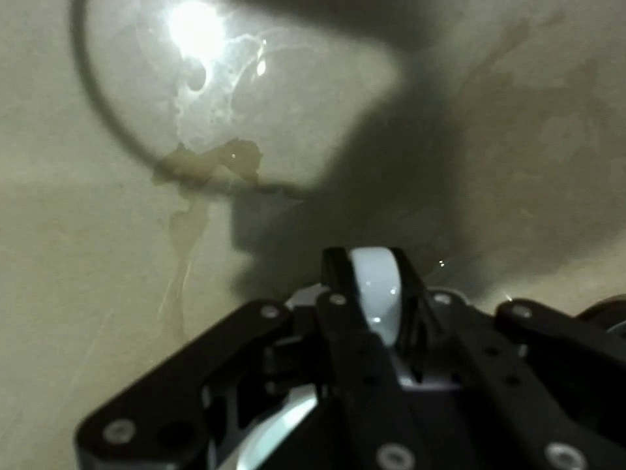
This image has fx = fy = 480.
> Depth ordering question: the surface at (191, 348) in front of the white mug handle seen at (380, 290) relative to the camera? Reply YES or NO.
YES
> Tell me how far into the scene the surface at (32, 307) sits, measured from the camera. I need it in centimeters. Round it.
21 cm or so.
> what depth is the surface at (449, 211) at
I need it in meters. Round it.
It's roughly 0.20 m from the lens.
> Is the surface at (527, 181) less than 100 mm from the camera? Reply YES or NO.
NO
